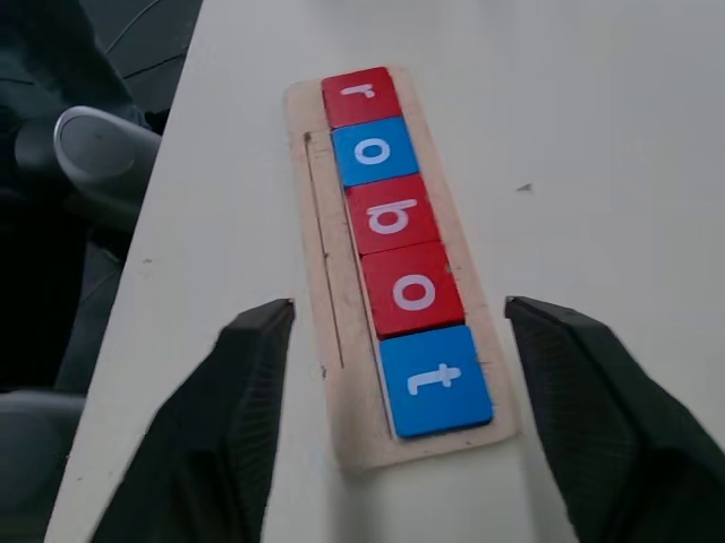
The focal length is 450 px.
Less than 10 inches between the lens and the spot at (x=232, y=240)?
Yes.
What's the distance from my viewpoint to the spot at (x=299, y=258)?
6.9 inches.
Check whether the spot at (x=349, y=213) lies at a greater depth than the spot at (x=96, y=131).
No.
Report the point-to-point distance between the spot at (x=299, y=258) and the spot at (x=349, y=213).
1.0 inches.
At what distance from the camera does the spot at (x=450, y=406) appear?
5.2 inches.
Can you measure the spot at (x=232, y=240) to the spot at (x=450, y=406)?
4.5 inches.
